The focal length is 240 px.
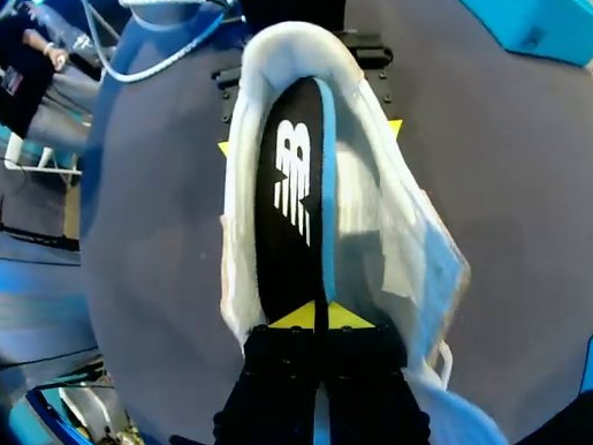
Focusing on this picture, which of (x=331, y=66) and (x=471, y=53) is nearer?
(x=331, y=66)

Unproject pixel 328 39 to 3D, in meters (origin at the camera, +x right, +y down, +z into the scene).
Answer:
(0.011, -0.074, 0.077)

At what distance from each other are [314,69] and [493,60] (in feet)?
0.88

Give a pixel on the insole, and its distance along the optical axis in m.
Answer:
(296, 189), 0.106 m

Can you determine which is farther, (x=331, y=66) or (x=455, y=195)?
(x=455, y=195)

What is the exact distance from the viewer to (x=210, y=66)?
0.23 m

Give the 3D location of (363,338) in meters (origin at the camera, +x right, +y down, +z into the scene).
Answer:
(0.024, 0.043, 0.081)

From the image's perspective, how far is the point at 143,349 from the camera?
0.20 meters

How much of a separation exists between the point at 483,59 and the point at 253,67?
0.28 m

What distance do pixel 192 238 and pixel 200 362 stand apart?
0.12m

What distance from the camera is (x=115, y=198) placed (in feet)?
0.77

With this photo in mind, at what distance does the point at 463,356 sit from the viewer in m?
0.15

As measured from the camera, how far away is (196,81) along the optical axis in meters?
0.23

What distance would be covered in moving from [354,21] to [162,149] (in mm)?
262

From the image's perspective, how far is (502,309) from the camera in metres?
0.14

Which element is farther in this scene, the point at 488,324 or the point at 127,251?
the point at 127,251

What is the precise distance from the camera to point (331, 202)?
0.337 feet

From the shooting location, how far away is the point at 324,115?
0.10 m
